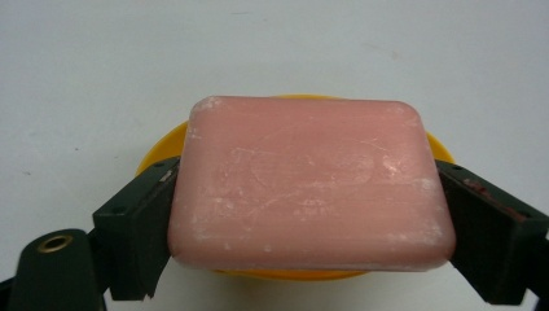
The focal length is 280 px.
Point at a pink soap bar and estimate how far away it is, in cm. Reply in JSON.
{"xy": [310, 192], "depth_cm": 7.3}
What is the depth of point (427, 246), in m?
0.068
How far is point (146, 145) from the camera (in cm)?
17.2
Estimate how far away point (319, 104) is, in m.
0.087
